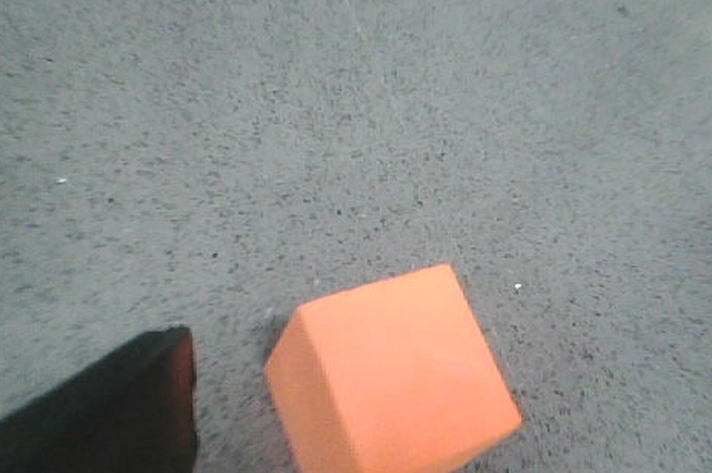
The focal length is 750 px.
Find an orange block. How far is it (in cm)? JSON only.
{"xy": [389, 392], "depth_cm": 23.6}
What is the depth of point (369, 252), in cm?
33.4
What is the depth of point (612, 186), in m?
0.42
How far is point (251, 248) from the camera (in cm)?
31.3
